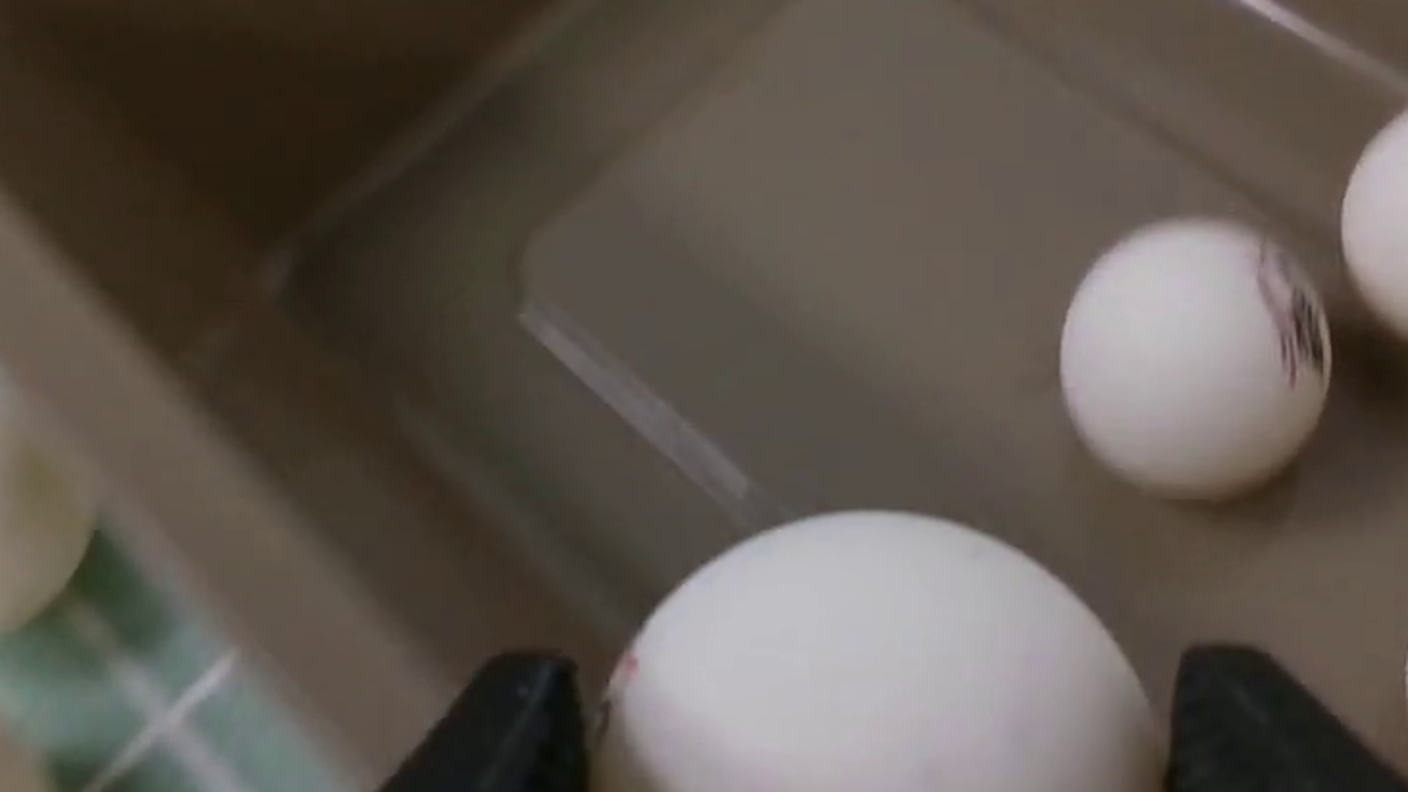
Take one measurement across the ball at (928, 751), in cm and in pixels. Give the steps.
Real size ≈ 3.5 cm
Edges: (596, 751), (1162, 751)
Size in pixels = 1162 − 596 = 566 px
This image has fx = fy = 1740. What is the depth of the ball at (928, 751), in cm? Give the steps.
Depth = focal length × real size ÷ size in pixels = 1740 × 3.5 ÷ 566 = 10.8 cm
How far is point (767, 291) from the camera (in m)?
0.313
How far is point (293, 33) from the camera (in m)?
0.313
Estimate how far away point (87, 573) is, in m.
0.297
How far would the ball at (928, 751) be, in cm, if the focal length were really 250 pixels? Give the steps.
Depth = focal length × real size ÷ size in pixels = 250 × 3.5 ÷ 566 = 1.5 cm
